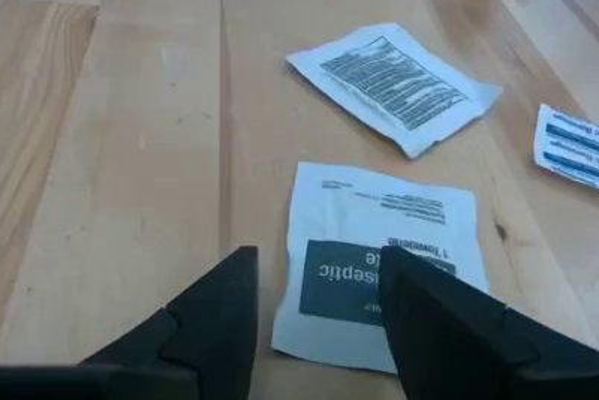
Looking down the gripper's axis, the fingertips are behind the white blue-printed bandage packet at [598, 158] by 6.3 cm.
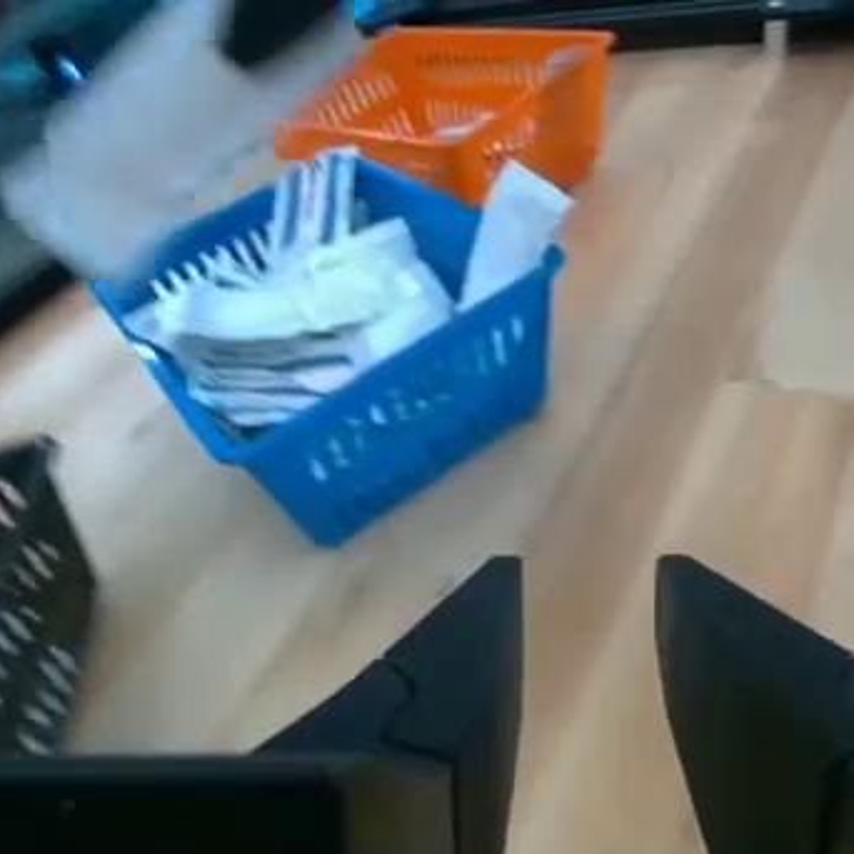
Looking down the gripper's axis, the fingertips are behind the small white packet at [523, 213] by 16.2 cm.
